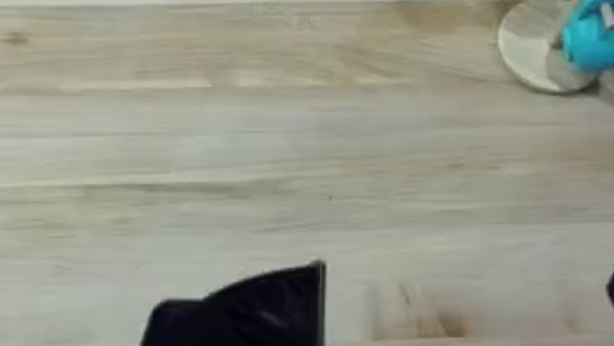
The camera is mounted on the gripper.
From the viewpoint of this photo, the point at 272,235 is 518 millimeters away.
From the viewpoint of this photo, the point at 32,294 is 499 millimeters away.
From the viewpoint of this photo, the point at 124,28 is 608 millimeters away.
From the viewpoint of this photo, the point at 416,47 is 597 millimeters away.
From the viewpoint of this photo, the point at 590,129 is 558 millimeters away.
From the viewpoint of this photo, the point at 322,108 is 570 millimeters away.
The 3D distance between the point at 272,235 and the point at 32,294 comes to 193 millimeters.
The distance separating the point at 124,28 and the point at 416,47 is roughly 272 millimeters.
